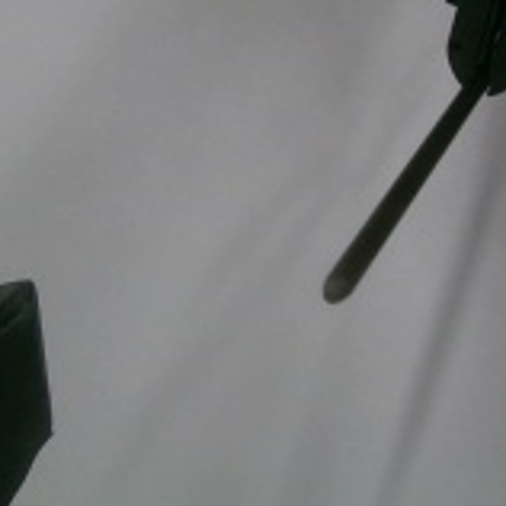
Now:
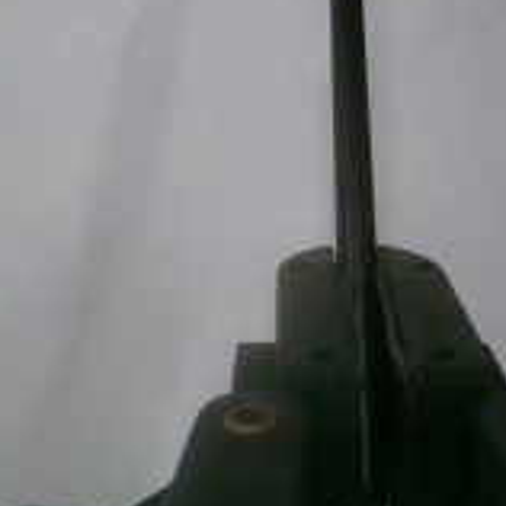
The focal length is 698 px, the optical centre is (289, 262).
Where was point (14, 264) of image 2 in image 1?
[117, 396]
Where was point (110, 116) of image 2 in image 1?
[198, 271]
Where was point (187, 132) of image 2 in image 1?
[260, 283]
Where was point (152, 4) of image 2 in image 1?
[236, 173]
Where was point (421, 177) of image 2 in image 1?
[464, 319]
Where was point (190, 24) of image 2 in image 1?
[267, 188]
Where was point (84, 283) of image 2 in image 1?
[171, 413]
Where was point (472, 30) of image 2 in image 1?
out of view
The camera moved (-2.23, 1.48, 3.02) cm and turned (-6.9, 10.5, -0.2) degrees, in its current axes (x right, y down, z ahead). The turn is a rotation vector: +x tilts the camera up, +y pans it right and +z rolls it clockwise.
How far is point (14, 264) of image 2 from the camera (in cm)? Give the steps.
In image 1: (117, 396)
Lens distortion: small
Corrected for the turn = (117, 396) rotated by (6.9, -10.5, 0.2) degrees = (-23, 315)
Parallax in y = 315 - 264 = 51 px
Pixels from centre = 315 - 262 = 53 px
Depth = (focal length * move down - pixels from centre * move ahead) / parallax = (698 * 1.48 - 53 * 3.02) / 51 = (1033.04 - 160.06) / 51 = 872.98 / 51 = 17.1 cm
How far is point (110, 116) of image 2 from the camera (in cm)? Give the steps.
In image 1: (198, 271)
Lens distortion: small
Corrected for the turn = (198, 271) rotated by (6.9, -10.5, 0.2) degrees = (62, 184)
Parallax in y = 184 - 116 = 68 px
Pixels from centre = 184 - 262 = -78 px
Depth = (focal length * move down - pixels from centre * move ahead) / parallax = (698 * 1.48 - (-78) * 3.02) / 68 = (1033.04 - (-235.56)) / 68 = 1268.6 / 68 = 18.7 cm
